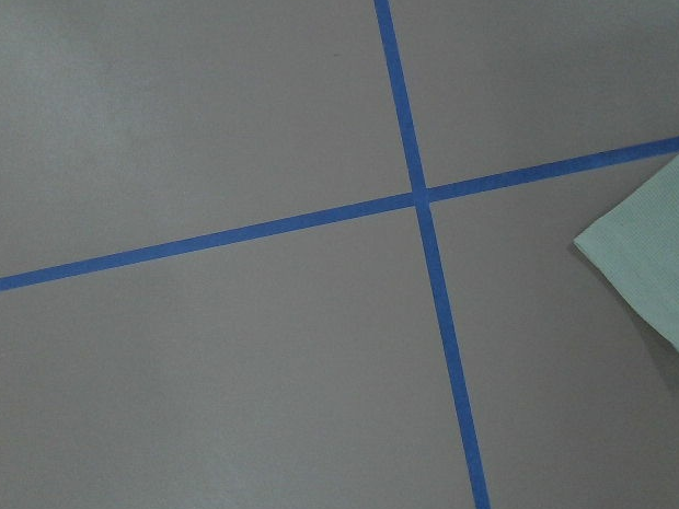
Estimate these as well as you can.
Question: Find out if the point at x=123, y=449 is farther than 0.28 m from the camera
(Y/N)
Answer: Y

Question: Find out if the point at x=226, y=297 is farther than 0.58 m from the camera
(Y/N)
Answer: N

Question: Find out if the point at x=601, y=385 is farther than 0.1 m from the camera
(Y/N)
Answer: Y

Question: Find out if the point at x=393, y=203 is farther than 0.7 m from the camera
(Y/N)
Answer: N

